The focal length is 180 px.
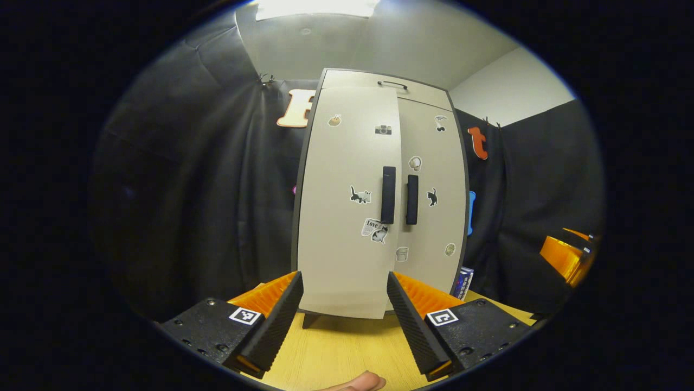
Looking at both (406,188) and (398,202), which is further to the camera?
(406,188)

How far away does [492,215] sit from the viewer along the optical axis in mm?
788

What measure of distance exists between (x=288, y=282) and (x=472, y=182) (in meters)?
1.060

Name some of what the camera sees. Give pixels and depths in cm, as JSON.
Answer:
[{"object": "sticker", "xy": [373, 227], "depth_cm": 39.6}]

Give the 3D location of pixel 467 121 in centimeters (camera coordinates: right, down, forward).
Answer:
(77.4, -56.6, 80.8)

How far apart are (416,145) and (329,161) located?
27.5 cm

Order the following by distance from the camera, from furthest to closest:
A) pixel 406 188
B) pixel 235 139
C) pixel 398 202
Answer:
pixel 235 139
pixel 406 188
pixel 398 202

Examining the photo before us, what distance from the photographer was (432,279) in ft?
1.397

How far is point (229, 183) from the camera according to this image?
656 millimetres

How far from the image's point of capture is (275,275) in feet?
2.502

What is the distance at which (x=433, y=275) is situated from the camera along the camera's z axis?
1.404ft

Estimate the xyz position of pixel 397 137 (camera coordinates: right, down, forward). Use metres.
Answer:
(0.127, -0.177, 0.404)

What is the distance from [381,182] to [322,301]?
38.5cm

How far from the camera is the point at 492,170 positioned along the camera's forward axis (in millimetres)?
794

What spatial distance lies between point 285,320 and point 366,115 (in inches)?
19.92

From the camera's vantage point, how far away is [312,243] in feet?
1.367

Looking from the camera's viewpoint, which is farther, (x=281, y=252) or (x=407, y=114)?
(x=281, y=252)

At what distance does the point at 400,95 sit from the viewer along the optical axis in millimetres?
513
